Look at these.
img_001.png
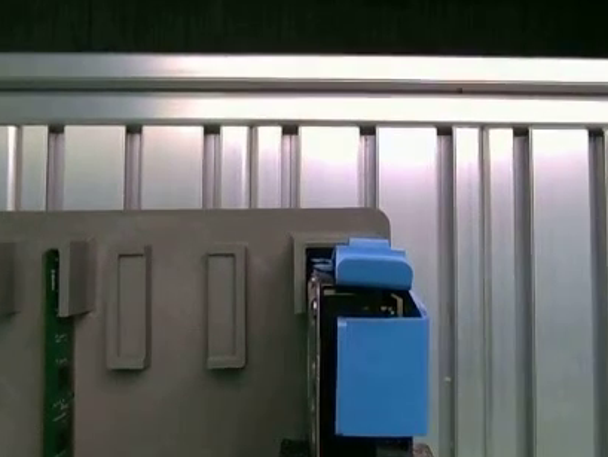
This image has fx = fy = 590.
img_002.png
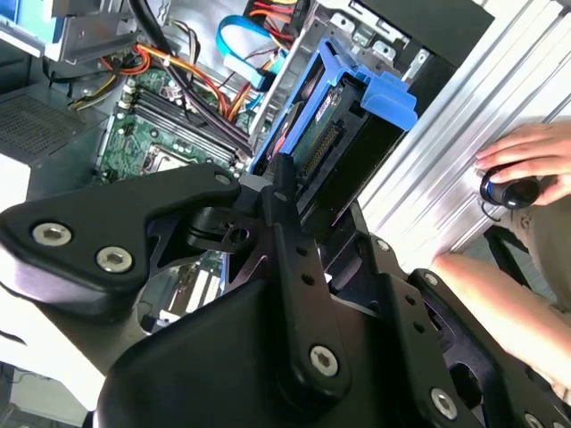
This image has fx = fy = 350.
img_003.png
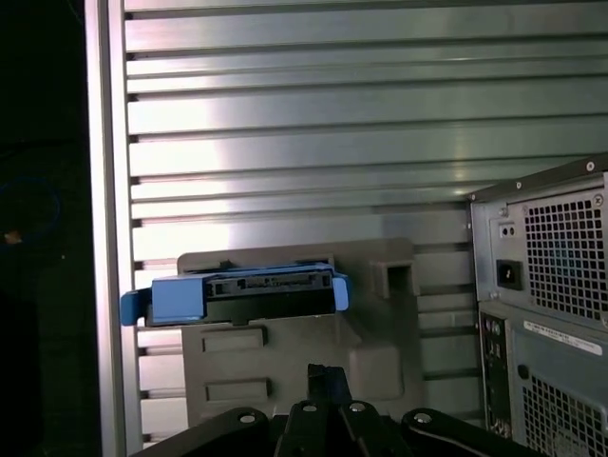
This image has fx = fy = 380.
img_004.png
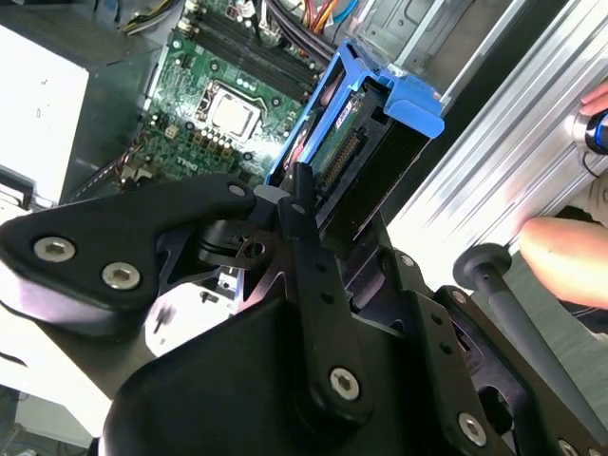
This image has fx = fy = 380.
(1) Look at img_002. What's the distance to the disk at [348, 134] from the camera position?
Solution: ~5.0 in
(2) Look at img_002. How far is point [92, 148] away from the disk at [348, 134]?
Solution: ~16.0 in
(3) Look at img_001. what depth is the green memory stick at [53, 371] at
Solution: ~10.5 in
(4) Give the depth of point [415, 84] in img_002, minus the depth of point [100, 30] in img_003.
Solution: -4.3 in
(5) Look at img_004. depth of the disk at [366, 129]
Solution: ~5.0 in
